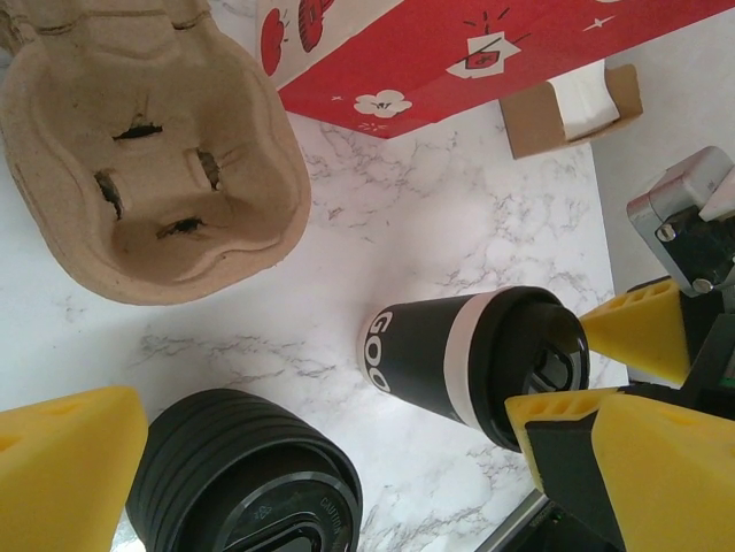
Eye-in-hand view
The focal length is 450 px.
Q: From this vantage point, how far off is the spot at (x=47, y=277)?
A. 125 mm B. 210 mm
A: B
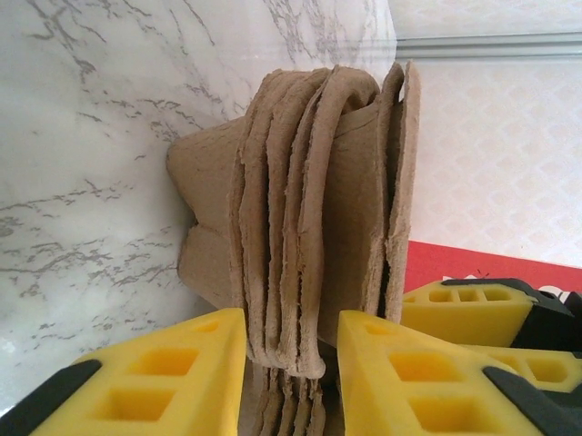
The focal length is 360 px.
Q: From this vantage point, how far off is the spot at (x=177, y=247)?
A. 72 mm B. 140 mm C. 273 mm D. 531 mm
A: B
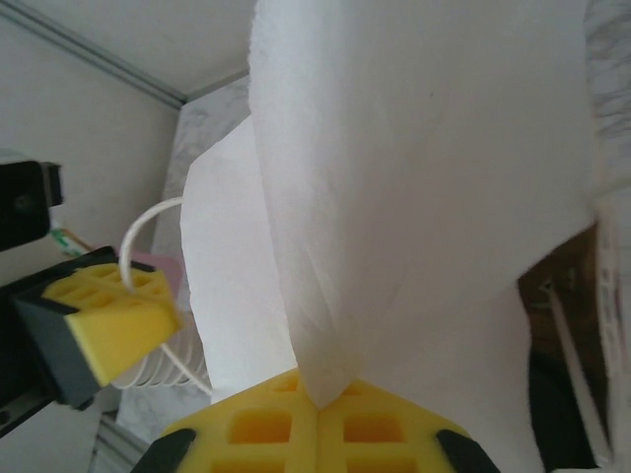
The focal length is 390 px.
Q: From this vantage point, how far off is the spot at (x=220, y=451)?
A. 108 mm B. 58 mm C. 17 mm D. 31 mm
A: B
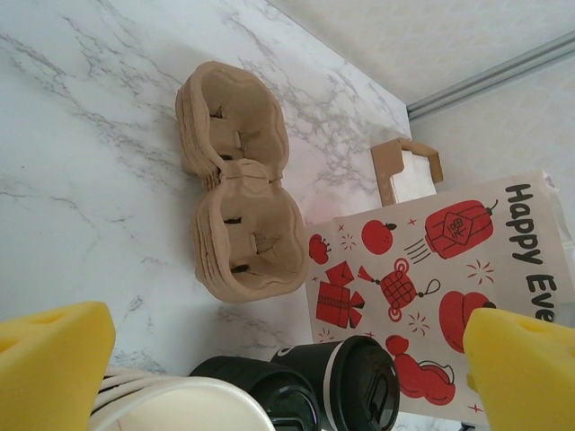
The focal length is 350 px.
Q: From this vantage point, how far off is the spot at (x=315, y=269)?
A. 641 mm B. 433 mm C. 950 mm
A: B
